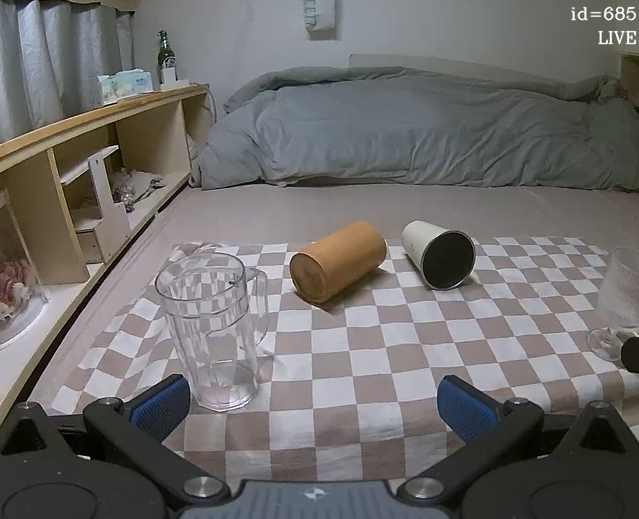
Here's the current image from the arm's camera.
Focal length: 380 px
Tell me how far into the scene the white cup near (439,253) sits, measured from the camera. 480 millimetres
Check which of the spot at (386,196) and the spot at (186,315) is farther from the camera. The spot at (386,196)
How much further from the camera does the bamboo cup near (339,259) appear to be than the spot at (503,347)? 77 millimetres
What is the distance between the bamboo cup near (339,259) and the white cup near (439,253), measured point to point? 137 millimetres
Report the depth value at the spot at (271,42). 1292 millimetres
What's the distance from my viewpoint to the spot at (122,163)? 1163 millimetres
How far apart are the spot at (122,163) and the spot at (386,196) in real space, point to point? 902 millimetres
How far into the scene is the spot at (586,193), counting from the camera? 1087 millimetres
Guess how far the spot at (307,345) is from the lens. 404 millimetres
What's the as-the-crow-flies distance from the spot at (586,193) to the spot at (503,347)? 1087 millimetres
